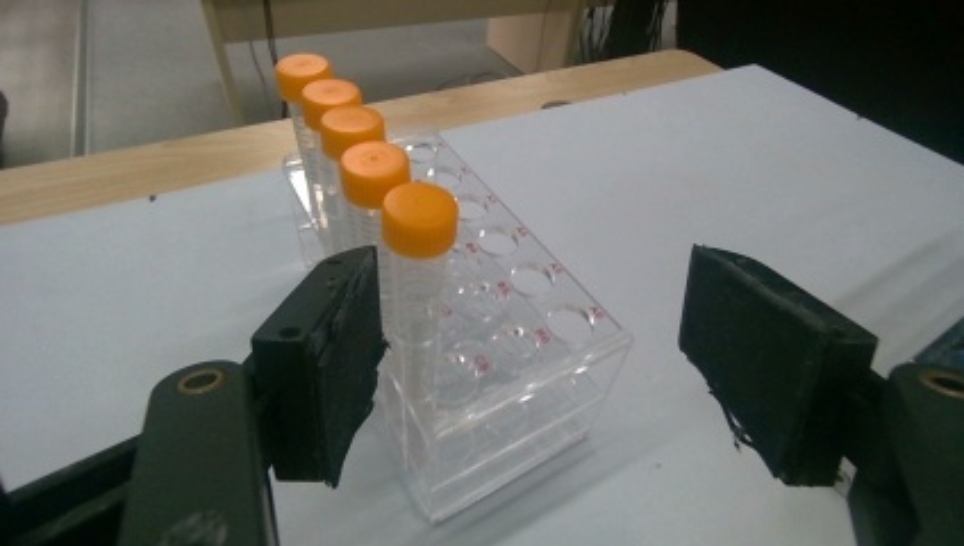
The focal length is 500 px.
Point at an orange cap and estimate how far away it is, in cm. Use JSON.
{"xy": [419, 212], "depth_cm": 13.2}
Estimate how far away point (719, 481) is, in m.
0.21
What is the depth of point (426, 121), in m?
0.44
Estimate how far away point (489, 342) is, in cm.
16.7
